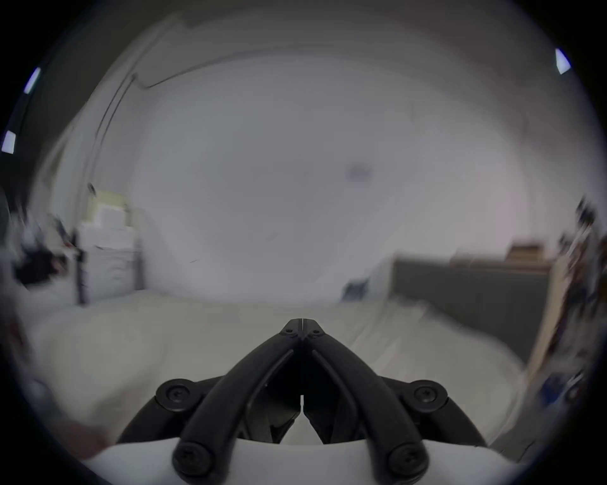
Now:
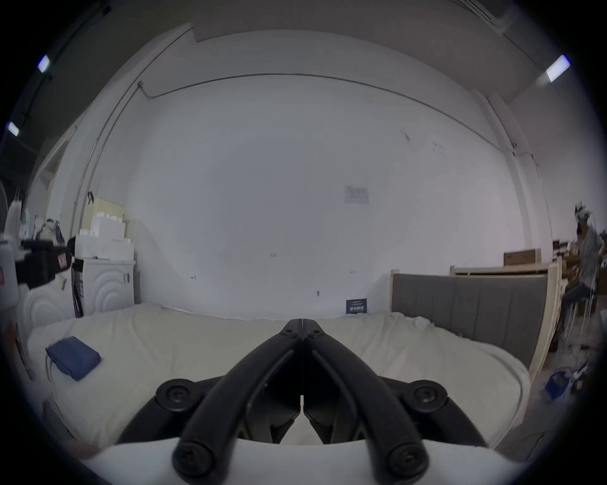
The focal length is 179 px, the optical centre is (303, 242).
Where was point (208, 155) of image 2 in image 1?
[207, 141]
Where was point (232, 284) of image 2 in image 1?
[232, 268]
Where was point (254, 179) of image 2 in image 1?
[253, 163]
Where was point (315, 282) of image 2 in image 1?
[315, 266]
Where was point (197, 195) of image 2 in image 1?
[197, 181]
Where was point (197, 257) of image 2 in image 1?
[198, 242]
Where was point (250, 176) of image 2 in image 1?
[250, 160]
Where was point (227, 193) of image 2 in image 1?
[227, 177]
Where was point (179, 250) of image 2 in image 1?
[180, 236]
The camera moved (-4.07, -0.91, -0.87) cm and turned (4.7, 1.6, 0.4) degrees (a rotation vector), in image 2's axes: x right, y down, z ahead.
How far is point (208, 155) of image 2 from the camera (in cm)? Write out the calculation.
Match in image 1: (207, 141)
Lens distortion: too large to triangulate
Estimated depth ≈ 137.2 cm
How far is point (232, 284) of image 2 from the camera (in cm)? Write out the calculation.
Match in image 1: (232, 268)
Lens distortion: small
With the camera's turn undone = (232, 268) rotated by (-4.7, -1.6, -0.4) degrees = (225, 284)
Shift in x = 225 - 232 = -7 px, too small to triangulate
Estimated depth ≈ 126.1 cm
